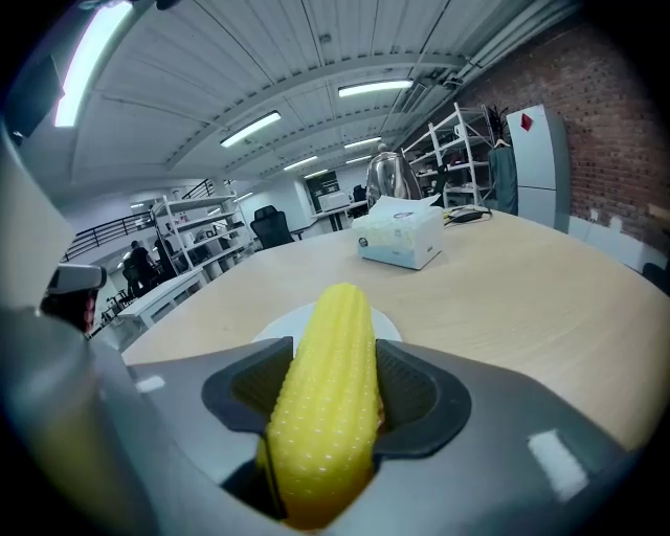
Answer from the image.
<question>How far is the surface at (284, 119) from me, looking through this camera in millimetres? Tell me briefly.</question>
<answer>2485 millimeters.</answer>
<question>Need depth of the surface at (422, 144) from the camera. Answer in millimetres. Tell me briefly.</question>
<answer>Roughly 3207 millimeters.</answer>
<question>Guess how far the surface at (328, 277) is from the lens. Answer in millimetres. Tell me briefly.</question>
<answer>Depth: 286 millimeters.</answer>
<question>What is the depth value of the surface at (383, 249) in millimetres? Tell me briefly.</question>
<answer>Depth: 249 millimeters.</answer>
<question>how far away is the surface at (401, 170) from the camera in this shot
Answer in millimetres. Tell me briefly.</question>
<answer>Roughly 324 millimeters.</answer>
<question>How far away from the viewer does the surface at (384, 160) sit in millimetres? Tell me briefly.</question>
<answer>Approximately 345 millimeters.</answer>
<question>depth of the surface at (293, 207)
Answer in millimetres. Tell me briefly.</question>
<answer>Roughly 4912 millimeters.</answer>
